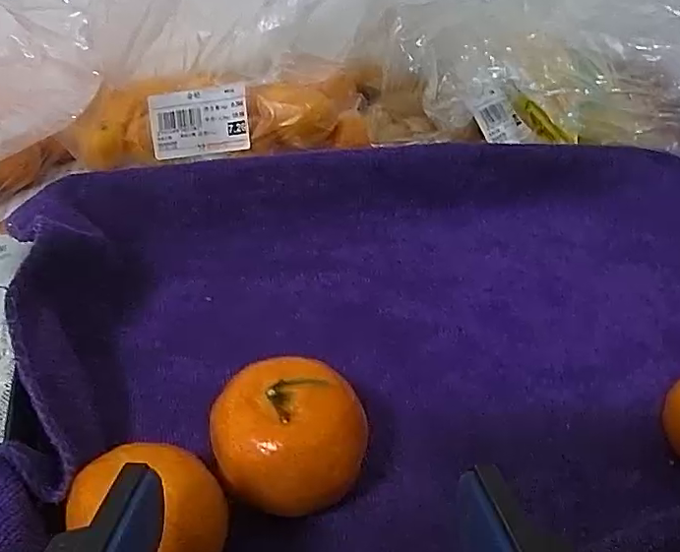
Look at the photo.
Question: Quick one: depth of pixel (15, 412)?
Answer: 5.8 inches.

Question: Pixel (39, 348) vs pixel (508, 140), which is nearer the lens?
Answer: Pixel (39, 348).

Question: Depth of pixel (339, 499) from the viewer?
Answer: 6.2 inches.

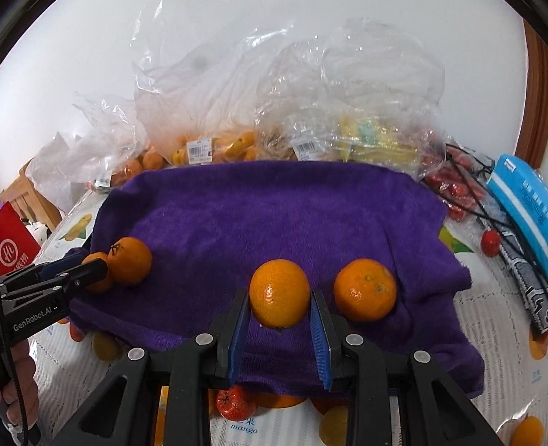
Question: Quick one: depth of pixel (350, 320)?
Answer: 5.2 inches.

Question: Pixel (278, 109) vs pixel (431, 84), which is nearer the lens?
Answer: Pixel (431, 84).

Question: Depth of pixel (219, 253) from the viewer?
Answer: 7.8 inches.

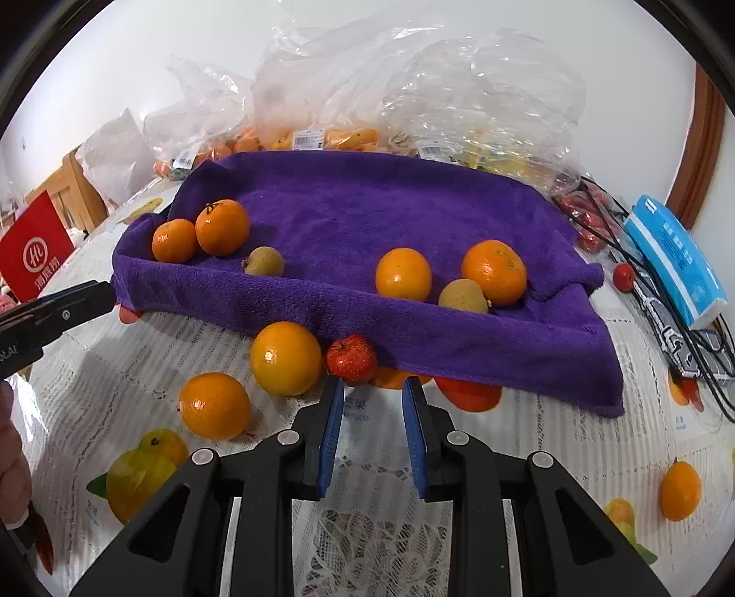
Question: Quick one: depth of pixel (441, 482)?
Answer: 2.6 inches.

Question: Pixel (226, 279) vs pixel (433, 206), which is nearer the lens?
Answer: Pixel (226, 279).

Question: Depth of pixel (308, 489) from the viewer?
Answer: 2.6 inches.

